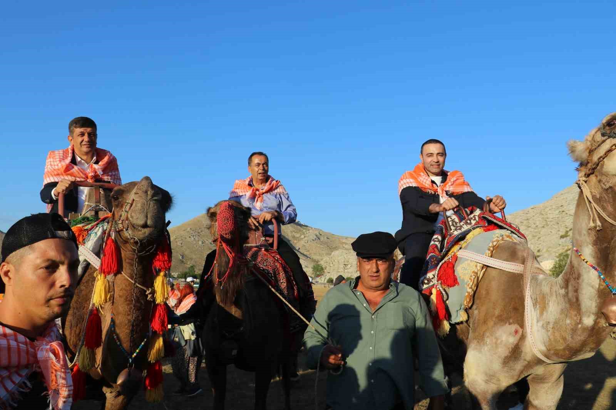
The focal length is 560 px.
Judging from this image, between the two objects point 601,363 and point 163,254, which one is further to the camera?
point 601,363

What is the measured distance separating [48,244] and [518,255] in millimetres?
4390

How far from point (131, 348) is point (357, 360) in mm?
2124

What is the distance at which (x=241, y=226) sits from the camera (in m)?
6.54

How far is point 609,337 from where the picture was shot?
15.9 metres

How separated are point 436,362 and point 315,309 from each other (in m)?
4.23

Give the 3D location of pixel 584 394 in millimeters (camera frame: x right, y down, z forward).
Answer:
(4740, 3256, 9539)

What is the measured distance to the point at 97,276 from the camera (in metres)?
4.97

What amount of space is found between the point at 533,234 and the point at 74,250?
151 feet

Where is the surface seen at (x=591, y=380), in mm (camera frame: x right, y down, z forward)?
(5449, 3374, 10711)

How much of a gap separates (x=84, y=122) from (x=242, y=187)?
266 centimetres

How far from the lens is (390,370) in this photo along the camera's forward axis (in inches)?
158

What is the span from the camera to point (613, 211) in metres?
4.09

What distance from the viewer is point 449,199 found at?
241 inches

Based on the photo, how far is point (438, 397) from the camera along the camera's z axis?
4.14 meters

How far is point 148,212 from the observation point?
4.65 metres

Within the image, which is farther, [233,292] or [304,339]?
[233,292]

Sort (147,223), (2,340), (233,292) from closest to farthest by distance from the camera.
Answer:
1. (2,340)
2. (147,223)
3. (233,292)

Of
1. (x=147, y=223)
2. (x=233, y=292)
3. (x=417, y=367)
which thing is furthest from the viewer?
(x=417, y=367)

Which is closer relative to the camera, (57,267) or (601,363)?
(57,267)

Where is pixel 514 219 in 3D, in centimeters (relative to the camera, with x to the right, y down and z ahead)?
(1897, 136, 5122)

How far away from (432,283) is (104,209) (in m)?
3.67

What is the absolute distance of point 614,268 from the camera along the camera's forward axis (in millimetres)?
4172
